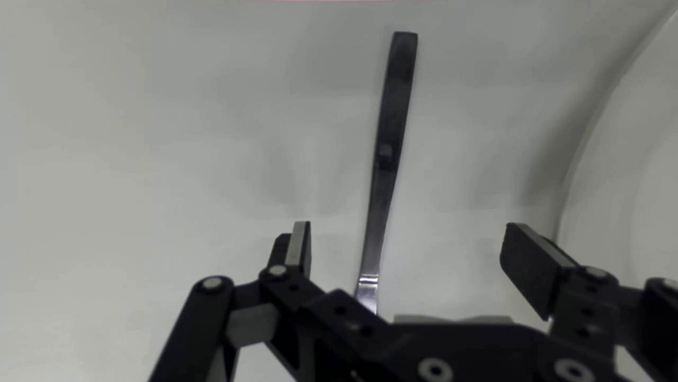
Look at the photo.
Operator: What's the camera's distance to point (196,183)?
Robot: ~16.0 centimetres.
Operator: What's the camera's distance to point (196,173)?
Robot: ~15.8 centimetres.
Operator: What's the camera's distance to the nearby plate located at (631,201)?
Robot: ~16.3 centimetres.
